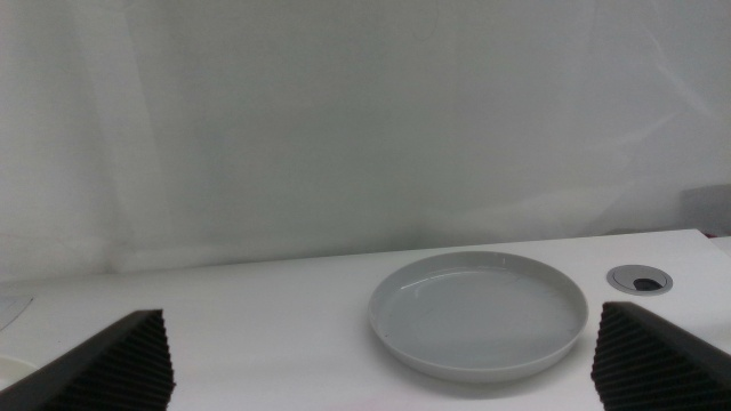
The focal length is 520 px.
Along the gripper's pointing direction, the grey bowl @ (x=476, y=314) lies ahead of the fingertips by 30 cm.
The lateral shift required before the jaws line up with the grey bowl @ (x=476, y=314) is 9 cm to the right.
